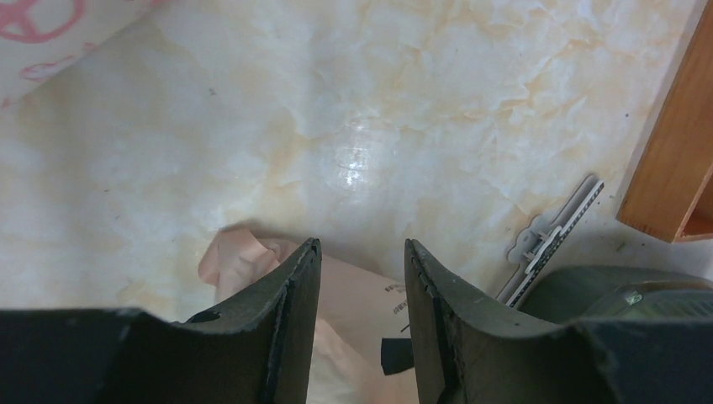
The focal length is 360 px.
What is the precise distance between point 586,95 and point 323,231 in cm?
21.4

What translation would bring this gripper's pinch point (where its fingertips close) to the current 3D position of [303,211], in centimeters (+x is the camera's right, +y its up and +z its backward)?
(-3.5, 1.4, -6.7)

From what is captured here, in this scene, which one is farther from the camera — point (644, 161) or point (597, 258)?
point (597, 258)

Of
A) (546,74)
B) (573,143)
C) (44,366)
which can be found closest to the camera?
(44,366)

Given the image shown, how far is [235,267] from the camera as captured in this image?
0.651 ft

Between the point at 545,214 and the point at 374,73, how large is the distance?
19.1 centimetres

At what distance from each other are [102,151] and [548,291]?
1.100 feet

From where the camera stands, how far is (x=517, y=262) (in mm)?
306

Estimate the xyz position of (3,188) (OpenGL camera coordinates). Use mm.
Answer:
(-158, 6, -158)

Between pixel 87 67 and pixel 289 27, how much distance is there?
8.9cm

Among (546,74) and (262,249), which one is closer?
(262,249)

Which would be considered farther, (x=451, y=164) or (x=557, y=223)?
(x=557, y=223)

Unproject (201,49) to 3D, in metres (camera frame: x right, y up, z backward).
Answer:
(-0.074, 0.070, -0.165)

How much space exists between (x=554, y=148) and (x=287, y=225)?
204 millimetres

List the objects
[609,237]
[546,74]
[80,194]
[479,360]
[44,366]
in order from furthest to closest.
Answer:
1. [609,237]
2. [546,74]
3. [80,194]
4. [479,360]
5. [44,366]

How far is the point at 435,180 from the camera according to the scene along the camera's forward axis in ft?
0.798

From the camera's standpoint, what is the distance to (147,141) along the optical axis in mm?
172

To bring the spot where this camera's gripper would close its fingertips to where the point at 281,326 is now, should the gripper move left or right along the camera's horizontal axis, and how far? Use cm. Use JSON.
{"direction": "left", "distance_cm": 1.7}

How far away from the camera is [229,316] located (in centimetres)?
7.3

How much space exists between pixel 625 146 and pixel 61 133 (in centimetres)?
38.1

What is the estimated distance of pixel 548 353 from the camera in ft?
0.137

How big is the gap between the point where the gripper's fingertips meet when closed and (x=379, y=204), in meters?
0.088

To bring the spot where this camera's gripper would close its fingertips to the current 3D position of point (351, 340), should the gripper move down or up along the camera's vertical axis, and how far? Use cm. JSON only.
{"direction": "down", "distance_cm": 4.9}

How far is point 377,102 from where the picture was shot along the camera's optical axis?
20.6 cm

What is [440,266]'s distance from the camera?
0.114m

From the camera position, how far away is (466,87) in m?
0.223

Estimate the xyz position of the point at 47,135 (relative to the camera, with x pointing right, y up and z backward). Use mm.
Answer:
(-137, 29, -157)
